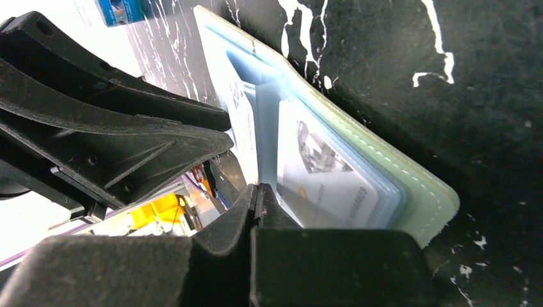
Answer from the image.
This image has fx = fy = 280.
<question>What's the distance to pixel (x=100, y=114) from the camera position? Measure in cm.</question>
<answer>14.1 cm</answer>
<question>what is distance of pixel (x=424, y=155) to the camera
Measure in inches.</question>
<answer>3.0 in</answer>
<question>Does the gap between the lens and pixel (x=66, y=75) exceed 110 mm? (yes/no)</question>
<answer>yes</answer>
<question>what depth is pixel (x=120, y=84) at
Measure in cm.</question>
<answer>16.3 cm</answer>
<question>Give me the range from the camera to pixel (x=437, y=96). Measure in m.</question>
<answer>0.068 m</answer>
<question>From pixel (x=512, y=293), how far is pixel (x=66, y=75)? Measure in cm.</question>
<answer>21.1 cm</answer>
